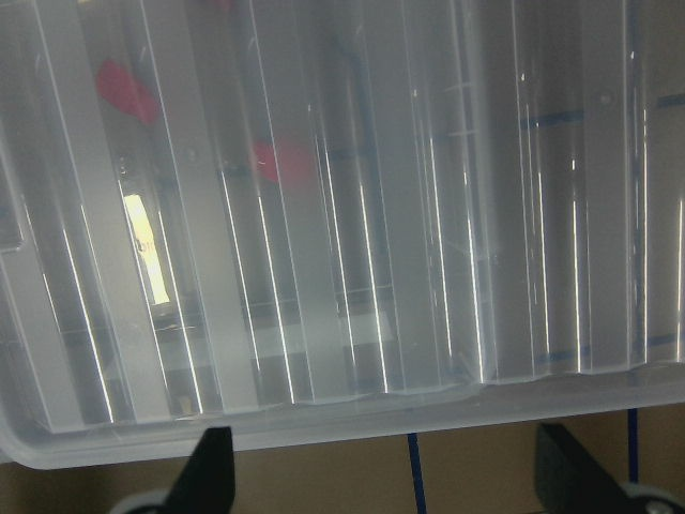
Question: How far is the spot at column 81, row 486 from me, looking through this camera (centimeters)?
Answer: Roughly 54.5 cm

Question: How far is the spot at column 620, row 416 from me, looking through this camera (centimeters)?
Answer: Roughly 53.2 cm

Question: How far is the spot at column 347, row 497 from me, looking through this camera (centimeters)?
Answer: Roughly 55.0 cm

